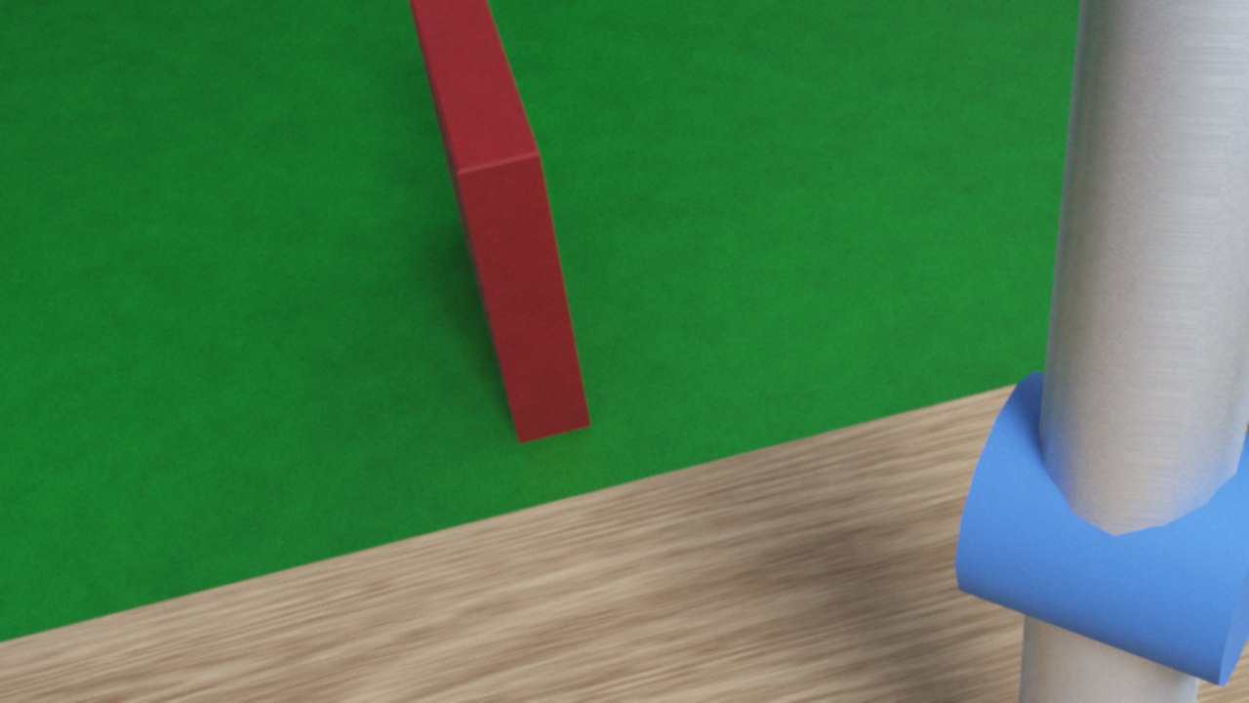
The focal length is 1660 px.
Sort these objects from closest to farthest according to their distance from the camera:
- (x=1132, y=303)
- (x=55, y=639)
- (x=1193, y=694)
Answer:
(x=1132, y=303)
(x=1193, y=694)
(x=55, y=639)

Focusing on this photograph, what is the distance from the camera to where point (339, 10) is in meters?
2.868

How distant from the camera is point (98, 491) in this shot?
2.057 m

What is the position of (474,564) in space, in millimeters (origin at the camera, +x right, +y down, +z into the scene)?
(-61, 87, 674)

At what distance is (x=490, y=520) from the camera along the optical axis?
69.1cm

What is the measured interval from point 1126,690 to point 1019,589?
0.045 meters

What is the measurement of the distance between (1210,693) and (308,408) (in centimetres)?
165.3

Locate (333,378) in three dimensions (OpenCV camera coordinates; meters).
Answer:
(-0.379, 0.035, 2.161)

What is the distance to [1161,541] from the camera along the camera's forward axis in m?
0.378

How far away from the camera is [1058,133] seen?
2363 mm

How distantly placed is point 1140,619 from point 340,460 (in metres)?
1.729

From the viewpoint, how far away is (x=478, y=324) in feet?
7.236

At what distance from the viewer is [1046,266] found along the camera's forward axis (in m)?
2.156

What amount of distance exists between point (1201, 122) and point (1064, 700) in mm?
180

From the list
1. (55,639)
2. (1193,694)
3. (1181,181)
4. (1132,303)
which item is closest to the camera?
(1181,181)

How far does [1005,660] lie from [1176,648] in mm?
230

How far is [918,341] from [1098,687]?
66.18 inches

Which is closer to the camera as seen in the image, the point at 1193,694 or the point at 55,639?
the point at 1193,694

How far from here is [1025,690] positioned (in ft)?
1.478

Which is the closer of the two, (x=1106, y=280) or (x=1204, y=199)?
(x=1204, y=199)

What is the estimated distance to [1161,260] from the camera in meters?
0.333

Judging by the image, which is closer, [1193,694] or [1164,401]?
[1164,401]

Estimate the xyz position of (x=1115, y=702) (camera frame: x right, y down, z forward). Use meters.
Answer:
(0.125, 0.089, 0.422)
